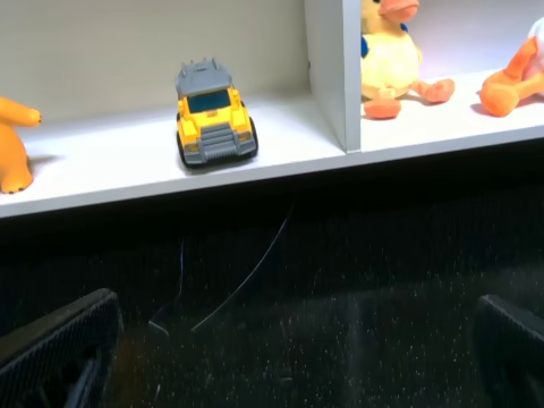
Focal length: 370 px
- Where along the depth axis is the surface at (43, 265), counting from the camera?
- about 38.5 cm
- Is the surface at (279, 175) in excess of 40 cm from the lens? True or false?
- false
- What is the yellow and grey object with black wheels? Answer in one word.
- Truck
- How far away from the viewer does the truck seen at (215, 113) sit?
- about 29.0 cm
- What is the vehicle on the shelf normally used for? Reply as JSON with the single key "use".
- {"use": "playing with as a toy"}
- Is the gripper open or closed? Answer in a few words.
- The gripper is open.
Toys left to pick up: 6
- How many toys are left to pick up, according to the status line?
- There are 6 toys left to pick up.
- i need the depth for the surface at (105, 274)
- about 36.1 cm
